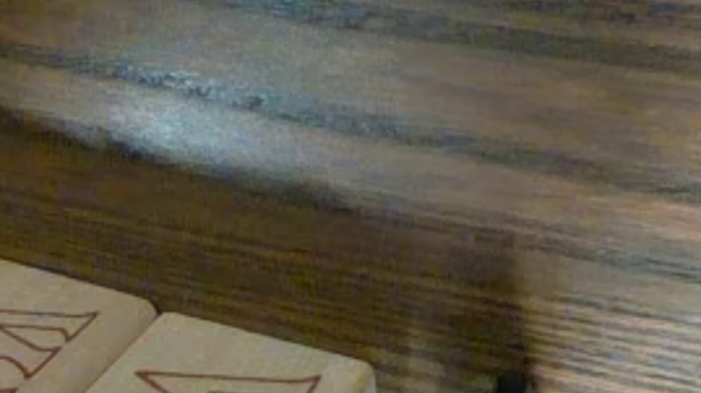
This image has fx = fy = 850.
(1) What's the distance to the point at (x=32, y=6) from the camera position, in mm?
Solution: 95 mm
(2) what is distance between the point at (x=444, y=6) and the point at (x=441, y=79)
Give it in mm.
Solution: 7 mm
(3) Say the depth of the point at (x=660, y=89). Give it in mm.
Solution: 71 mm
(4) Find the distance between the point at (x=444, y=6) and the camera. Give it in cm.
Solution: 7.6 cm
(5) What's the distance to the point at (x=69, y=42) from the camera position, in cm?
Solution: 9.6 cm
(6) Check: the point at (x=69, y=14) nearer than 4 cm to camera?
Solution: no
